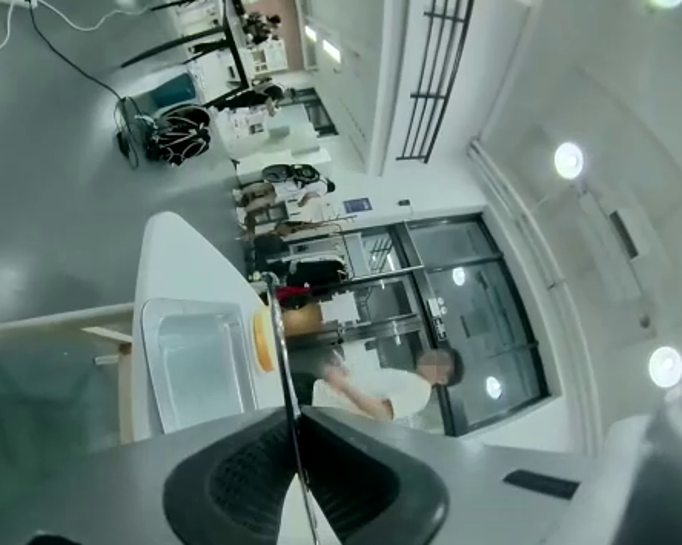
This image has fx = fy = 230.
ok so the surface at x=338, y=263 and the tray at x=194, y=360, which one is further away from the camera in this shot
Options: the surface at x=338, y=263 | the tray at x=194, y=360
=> the surface at x=338, y=263
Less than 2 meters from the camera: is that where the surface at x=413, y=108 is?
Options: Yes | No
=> No
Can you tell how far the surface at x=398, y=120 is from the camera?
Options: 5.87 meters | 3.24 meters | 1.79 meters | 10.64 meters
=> 3.24 meters
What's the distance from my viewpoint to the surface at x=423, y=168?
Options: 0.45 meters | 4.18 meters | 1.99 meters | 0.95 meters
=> 4.18 meters
